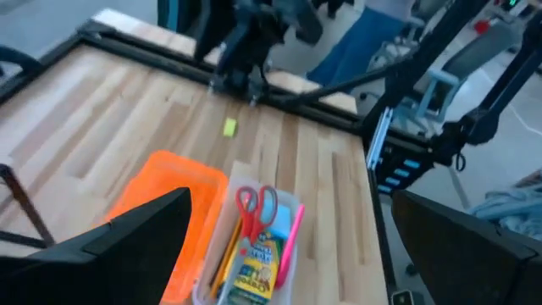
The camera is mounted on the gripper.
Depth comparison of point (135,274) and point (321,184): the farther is point (321,184).
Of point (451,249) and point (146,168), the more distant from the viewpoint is point (146,168).
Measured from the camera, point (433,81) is 1.96m away.
